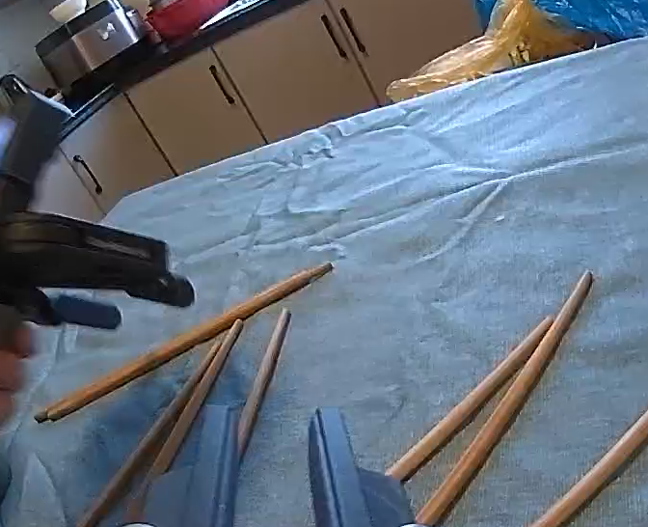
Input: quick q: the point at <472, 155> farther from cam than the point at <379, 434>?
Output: yes
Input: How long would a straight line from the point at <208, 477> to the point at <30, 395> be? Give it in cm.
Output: 42.6
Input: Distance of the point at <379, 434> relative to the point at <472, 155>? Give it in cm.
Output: 25.8
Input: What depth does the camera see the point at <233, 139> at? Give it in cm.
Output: 176.8
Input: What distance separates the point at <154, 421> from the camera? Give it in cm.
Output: 35.2
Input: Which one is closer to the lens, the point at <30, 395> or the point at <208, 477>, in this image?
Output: point at <208, 477>
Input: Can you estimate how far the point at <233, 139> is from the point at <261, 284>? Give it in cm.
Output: 141.1
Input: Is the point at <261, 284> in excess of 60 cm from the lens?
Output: no
